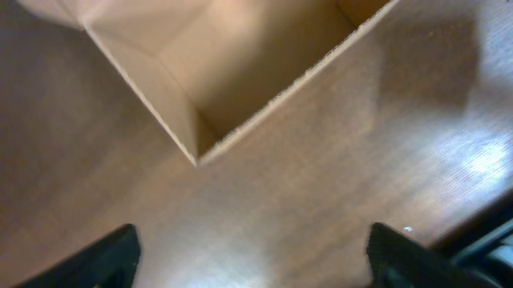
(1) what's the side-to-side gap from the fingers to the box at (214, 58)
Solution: left 46 millimetres
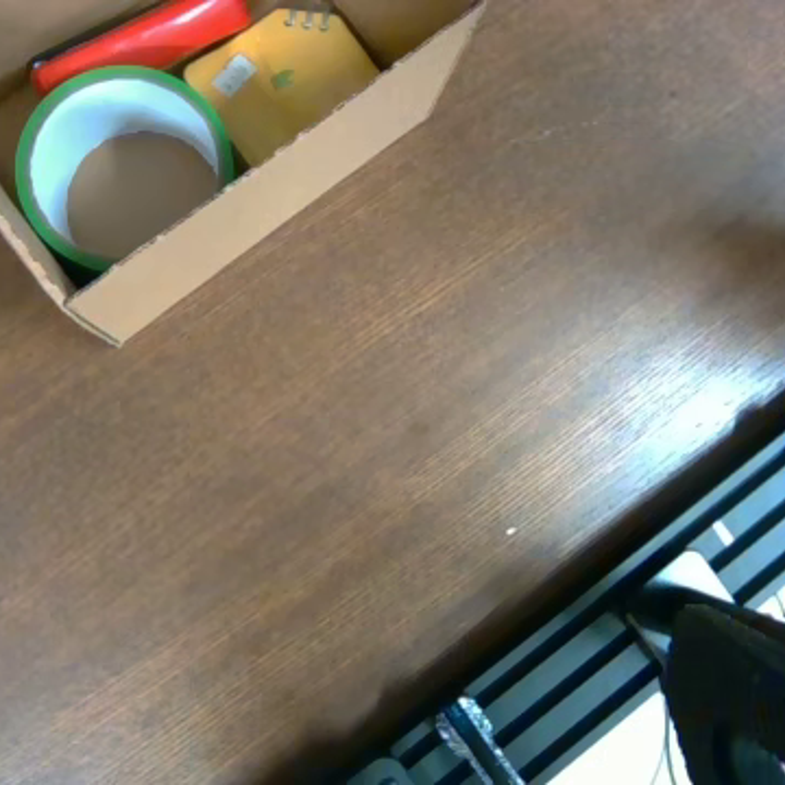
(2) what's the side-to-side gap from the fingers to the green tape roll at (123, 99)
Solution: left 92 millimetres
